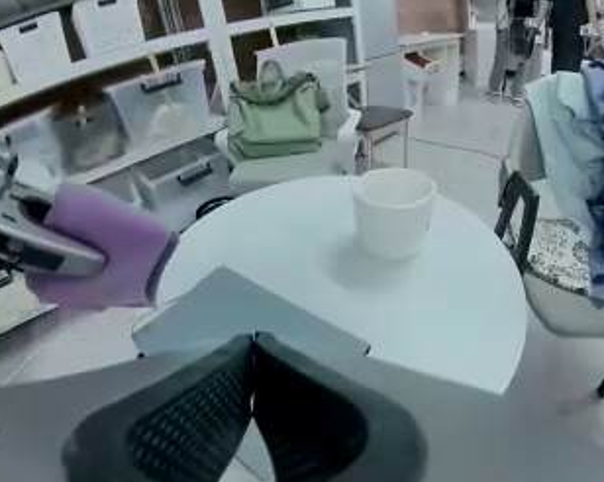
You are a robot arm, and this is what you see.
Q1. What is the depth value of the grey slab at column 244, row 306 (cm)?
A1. 33.9 centimetres

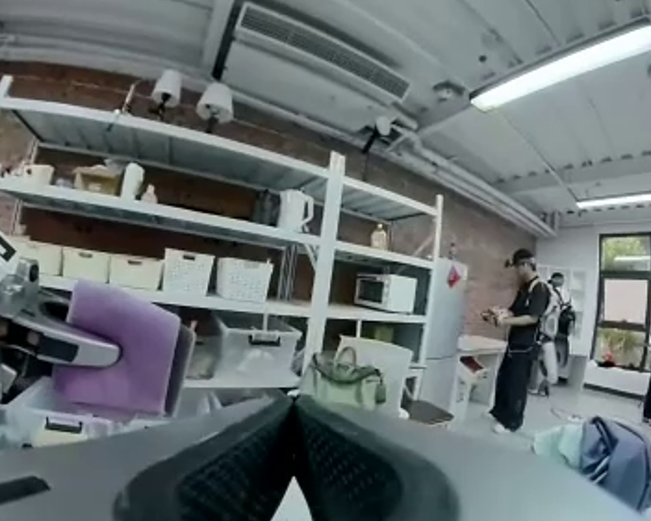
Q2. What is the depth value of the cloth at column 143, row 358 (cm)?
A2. 24.0 centimetres

